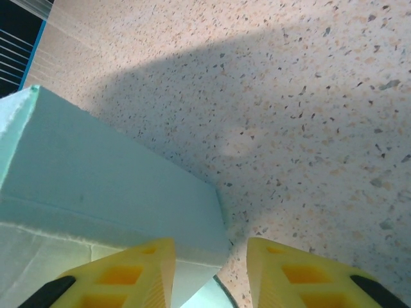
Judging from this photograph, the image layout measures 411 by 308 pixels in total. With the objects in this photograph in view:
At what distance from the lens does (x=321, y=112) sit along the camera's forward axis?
126 millimetres

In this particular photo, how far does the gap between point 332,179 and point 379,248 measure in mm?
33

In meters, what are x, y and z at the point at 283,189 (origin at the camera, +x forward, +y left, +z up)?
(0.129, -0.039, -0.017)

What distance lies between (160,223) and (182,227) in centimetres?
1.4

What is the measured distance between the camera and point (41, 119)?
0.252 ft

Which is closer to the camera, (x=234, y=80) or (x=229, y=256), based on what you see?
(x=229, y=256)

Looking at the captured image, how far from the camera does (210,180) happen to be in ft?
0.525

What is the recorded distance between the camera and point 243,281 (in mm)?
130

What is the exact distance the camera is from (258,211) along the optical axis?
0.134 metres

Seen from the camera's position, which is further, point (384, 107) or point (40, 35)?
point (40, 35)

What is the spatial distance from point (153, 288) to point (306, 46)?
14.2 centimetres

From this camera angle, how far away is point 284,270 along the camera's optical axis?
0.230 ft

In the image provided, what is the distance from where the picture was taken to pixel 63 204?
0.072 meters

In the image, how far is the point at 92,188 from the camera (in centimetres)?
8.2

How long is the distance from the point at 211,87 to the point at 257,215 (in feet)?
0.319

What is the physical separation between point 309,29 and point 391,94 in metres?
0.061

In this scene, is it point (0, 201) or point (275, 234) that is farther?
point (275, 234)

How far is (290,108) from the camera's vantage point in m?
0.138

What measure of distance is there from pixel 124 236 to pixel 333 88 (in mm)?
118

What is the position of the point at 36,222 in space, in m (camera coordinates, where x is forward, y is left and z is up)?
(0.067, 0.046, -0.018)

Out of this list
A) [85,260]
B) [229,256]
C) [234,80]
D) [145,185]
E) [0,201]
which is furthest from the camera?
[234,80]

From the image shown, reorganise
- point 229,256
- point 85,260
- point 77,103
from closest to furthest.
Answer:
point 85,260 < point 229,256 < point 77,103

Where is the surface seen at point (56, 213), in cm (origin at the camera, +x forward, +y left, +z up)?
(7.0, 4.2, -1.6)
